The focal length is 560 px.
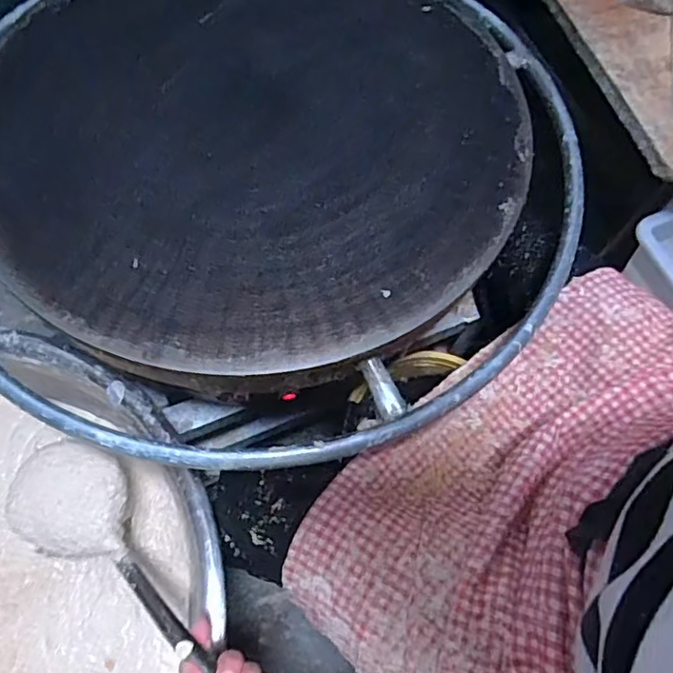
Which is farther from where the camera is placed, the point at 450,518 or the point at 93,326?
the point at 450,518

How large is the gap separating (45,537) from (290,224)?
1.293 ft

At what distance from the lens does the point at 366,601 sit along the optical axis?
0.473 metres

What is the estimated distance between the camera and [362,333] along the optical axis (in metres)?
0.487

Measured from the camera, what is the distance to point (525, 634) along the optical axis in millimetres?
412

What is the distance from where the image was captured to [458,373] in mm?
613

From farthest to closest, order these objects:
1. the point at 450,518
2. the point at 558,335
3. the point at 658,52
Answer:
the point at 658,52, the point at 558,335, the point at 450,518

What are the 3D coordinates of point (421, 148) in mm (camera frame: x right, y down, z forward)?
(86, -192, 566)

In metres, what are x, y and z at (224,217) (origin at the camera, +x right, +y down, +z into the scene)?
(-0.107, -0.113, 0.527)

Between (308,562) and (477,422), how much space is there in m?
0.226

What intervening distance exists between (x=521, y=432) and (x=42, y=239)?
0.509 meters

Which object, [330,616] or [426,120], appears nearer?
[330,616]

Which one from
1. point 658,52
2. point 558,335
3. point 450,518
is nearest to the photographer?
point 450,518

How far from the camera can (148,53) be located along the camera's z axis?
2.041 feet

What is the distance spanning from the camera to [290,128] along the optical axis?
0.557 m

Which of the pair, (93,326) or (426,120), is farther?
(426,120)

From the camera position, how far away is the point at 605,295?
597 mm

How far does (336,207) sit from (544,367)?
0.916 ft

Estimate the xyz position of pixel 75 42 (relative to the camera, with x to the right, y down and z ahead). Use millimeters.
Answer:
(-293, -331, 612)

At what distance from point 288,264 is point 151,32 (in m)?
0.351

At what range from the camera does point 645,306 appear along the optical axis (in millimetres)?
584

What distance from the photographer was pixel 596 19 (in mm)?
691

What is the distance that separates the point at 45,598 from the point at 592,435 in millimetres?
595
